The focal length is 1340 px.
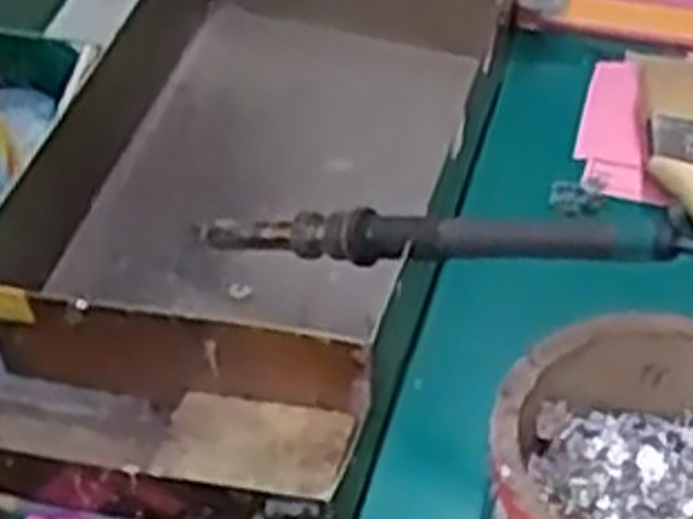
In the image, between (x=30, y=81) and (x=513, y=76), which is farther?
(x=513, y=76)

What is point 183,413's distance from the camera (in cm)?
49.7

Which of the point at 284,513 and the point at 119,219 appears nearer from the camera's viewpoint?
the point at 284,513

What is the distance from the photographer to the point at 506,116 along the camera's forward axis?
685 mm

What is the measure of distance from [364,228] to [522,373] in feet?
0.286

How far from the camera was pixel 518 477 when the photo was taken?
1.460 ft

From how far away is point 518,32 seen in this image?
0.734m

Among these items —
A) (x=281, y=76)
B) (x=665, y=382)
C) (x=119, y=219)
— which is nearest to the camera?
(x=665, y=382)

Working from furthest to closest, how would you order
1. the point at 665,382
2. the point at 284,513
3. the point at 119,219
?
the point at 119,219 → the point at 665,382 → the point at 284,513

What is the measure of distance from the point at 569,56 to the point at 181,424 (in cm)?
32.8

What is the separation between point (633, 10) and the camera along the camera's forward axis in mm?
735

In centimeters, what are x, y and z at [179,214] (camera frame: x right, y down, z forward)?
(-7.4, -2.0, 60.8)

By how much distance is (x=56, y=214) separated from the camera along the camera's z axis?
23.35 inches

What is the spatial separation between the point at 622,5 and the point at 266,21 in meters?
0.196

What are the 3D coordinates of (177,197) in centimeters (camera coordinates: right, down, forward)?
(-7.6, -2.8, 61.7)

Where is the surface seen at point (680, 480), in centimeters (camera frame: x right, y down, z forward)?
(12.7, 8.4, 49.9)

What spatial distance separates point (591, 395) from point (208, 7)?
0.975 feet

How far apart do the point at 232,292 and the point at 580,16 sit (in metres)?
0.274

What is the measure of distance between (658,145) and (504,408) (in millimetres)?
206

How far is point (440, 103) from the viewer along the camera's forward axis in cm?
66.8

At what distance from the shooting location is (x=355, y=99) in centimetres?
66.3

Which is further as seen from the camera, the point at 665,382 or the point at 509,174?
the point at 509,174

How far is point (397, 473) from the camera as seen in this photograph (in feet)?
1.728
